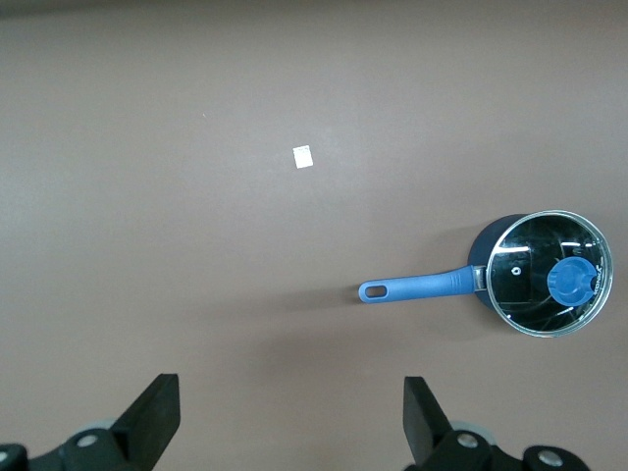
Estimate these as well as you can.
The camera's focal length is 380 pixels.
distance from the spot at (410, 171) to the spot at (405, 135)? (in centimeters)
5 centimeters
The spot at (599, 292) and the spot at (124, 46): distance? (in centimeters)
76 centimeters
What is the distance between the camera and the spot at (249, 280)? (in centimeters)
59 centimeters
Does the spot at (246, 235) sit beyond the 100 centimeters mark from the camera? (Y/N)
N
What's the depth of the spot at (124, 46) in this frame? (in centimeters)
56 centimeters
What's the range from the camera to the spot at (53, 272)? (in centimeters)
59 centimeters
